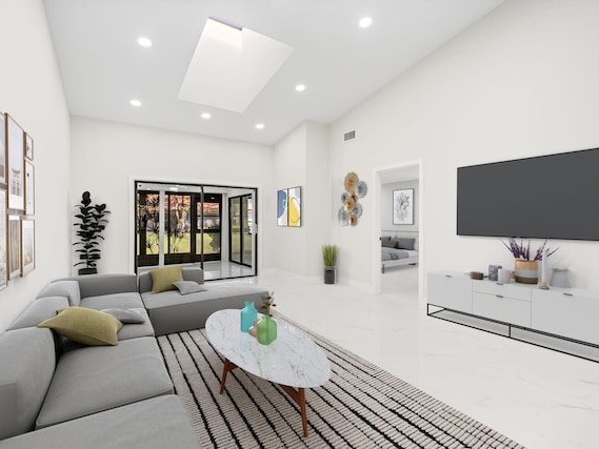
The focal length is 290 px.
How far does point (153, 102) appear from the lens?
16.2 ft

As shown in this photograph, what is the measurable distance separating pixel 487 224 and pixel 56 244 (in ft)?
17.7

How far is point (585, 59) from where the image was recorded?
282 centimetres

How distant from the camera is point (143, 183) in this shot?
234 inches

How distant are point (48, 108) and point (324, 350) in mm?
3928

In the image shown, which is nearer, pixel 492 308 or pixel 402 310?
pixel 492 308

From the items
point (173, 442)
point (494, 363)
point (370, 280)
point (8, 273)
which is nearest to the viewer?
point (173, 442)

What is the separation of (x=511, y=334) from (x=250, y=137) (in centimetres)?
581

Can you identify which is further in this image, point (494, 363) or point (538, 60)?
point (538, 60)

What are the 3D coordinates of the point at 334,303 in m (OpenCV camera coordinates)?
(0.54, 1.22, 4.47)

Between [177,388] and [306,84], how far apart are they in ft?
14.7

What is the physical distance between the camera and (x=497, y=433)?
1678 mm

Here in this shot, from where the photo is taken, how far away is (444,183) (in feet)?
13.2

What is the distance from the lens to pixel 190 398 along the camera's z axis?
202 cm

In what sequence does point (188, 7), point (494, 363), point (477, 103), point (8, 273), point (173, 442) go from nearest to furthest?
point (173, 442) → point (8, 273) → point (494, 363) → point (188, 7) → point (477, 103)

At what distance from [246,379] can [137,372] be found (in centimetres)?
89

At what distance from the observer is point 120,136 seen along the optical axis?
5573mm

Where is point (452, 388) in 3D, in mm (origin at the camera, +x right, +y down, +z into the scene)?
(1130, 1215, 2148)

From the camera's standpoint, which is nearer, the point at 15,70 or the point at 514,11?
the point at 15,70

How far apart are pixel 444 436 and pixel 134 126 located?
654 centimetres

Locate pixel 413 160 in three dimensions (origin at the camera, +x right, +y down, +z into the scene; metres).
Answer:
(1.74, -0.98, 4.44)

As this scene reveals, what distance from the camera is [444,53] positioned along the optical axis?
4019 mm

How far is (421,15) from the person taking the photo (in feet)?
11.3
